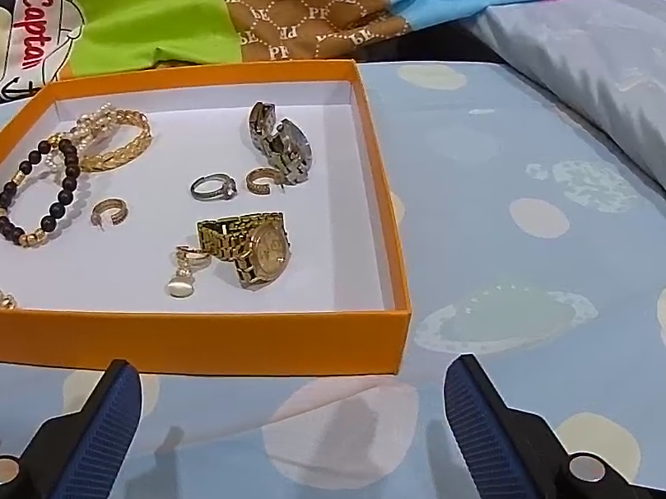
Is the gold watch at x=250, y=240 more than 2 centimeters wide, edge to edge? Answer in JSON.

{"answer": true}

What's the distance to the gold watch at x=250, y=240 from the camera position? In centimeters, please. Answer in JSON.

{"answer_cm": 19.9}

